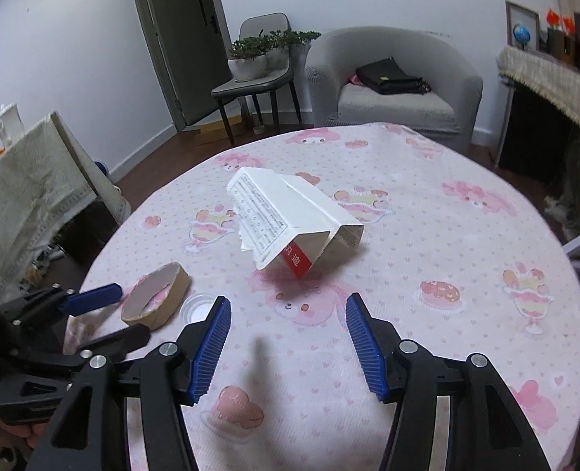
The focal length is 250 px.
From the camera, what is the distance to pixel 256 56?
3.586ft

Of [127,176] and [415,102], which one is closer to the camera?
[415,102]

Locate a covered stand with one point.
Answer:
(33, 169)

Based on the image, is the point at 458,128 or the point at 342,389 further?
the point at 458,128

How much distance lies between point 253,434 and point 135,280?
16.8cm

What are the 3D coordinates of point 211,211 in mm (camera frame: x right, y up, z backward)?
(-79, 24, -248)

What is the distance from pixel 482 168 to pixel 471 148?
1.401 m

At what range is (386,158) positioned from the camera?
26.3 centimetres

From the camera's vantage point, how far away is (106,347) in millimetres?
112

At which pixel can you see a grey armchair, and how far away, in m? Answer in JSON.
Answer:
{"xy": [396, 83], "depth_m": 0.887}

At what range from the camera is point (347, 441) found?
96mm

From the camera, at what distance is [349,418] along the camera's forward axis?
0.106m

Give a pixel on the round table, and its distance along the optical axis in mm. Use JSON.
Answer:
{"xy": [433, 252], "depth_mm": 169}

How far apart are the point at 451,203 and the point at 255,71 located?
4.419 ft

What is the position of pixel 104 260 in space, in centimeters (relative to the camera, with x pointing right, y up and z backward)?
(-20.7, -2.8, -22.6)

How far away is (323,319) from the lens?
15.1 cm

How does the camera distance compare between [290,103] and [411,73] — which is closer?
[411,73]

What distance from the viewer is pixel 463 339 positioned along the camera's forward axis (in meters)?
0.119

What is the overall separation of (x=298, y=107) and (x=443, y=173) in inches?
59.39

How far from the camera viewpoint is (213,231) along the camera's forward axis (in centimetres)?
22.5
